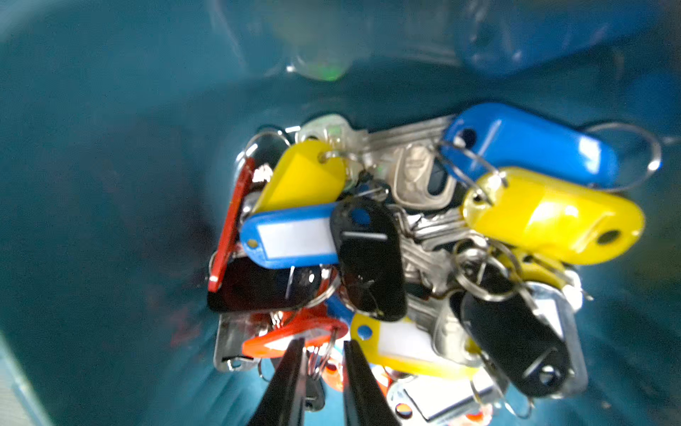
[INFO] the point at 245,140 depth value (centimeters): 9
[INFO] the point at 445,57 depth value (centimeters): 7
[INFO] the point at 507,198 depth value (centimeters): 7
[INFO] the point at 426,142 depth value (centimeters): 8
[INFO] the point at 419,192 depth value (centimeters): 8
